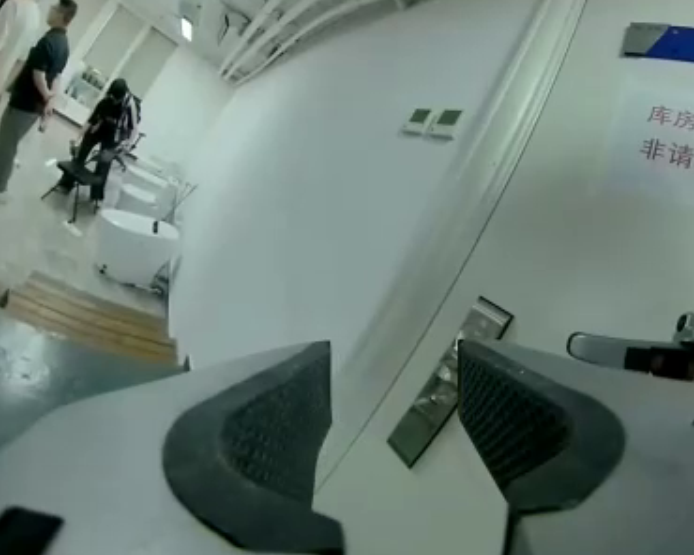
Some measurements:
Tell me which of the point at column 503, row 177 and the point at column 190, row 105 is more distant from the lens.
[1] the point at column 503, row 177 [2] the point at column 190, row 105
[2] the point at column 190, row 105
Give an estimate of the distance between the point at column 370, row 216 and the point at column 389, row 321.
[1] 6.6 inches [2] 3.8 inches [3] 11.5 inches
[3] 11.5 inches
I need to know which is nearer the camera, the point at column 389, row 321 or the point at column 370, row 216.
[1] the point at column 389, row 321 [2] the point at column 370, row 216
[1] the point at column 389, row 321
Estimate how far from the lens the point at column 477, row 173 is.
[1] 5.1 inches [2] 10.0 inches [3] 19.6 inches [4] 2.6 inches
[3] 19.6 inches
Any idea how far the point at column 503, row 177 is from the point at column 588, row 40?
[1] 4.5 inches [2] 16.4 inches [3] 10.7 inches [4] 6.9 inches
[2] 16.4 inches
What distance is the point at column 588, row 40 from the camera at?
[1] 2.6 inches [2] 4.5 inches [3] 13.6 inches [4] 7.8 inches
[3] 13.6 inches
